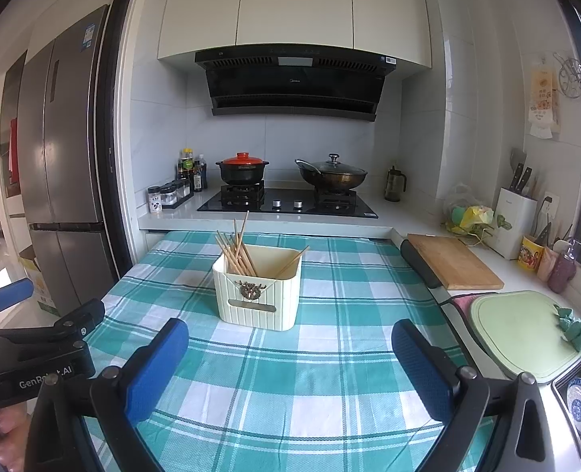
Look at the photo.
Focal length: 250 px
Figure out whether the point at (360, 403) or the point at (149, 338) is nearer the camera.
point at (360, 403)
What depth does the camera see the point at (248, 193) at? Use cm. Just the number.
112.7
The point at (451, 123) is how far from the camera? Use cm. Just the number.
79.9
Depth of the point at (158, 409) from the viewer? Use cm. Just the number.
27.4
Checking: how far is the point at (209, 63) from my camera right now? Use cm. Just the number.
89.0
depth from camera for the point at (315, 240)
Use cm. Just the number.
87.6
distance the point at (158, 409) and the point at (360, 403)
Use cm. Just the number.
32.2
